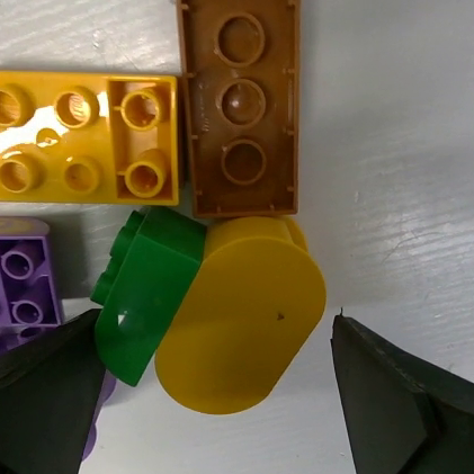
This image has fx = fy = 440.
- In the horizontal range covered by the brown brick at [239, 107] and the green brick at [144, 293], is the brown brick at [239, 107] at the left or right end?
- right
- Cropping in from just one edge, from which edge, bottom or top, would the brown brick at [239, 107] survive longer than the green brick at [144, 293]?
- bottom
